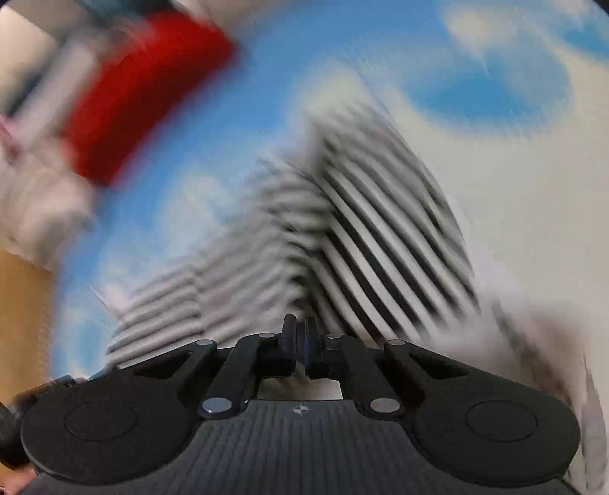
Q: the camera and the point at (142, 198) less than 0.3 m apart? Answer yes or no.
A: No
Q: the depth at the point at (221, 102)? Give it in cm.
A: Somewhere near 59.4 cm.
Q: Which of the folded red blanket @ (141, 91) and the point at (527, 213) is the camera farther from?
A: Looks like the folded red blanket @ (141, 91).
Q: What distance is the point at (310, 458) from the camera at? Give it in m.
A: Looks like 0.042 m.
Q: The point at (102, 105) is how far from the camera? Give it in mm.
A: The camera is 532 mm from the point at (102, 105).
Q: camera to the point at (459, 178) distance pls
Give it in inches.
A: The depth is 9.6 in.
